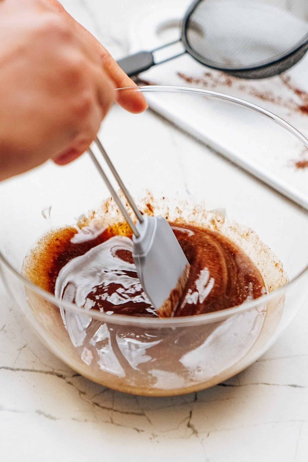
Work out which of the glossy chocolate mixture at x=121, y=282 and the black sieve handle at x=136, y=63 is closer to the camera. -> glossy chocolate mixture
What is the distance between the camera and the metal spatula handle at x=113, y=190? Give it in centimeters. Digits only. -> 50.3
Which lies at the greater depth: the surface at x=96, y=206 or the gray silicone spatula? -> surface at x=96, y=206
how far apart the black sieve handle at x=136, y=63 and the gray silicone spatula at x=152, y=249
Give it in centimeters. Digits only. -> 32.1
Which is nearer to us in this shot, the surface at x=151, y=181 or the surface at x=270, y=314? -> surface at x=270, y=314
